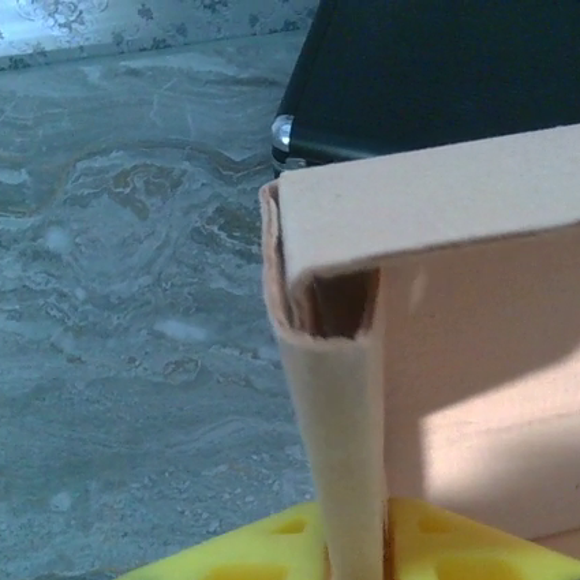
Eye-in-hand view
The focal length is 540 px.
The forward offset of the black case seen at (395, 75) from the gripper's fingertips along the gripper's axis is 319 mm.
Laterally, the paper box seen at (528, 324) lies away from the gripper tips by 33 mm to the right.
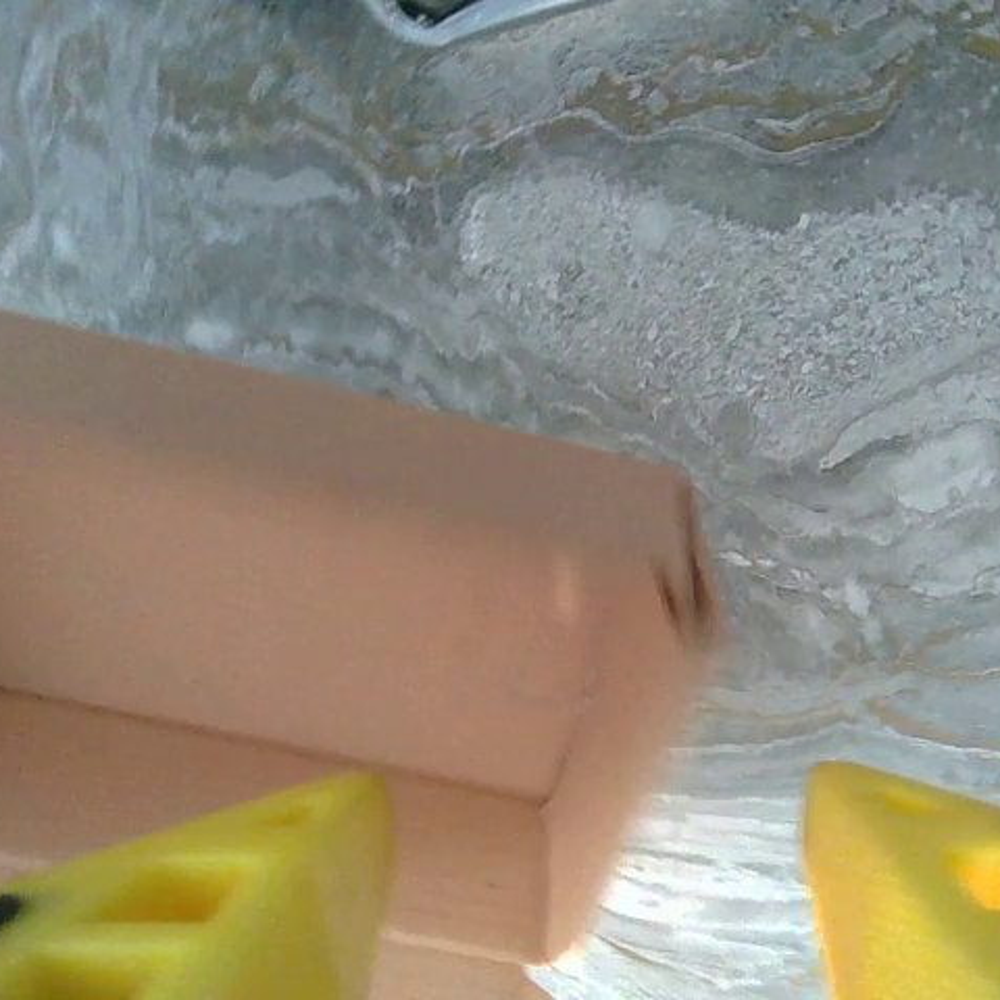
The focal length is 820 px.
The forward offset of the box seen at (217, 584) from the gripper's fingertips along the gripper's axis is 68 mm.
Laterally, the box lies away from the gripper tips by 73 mm to the left.
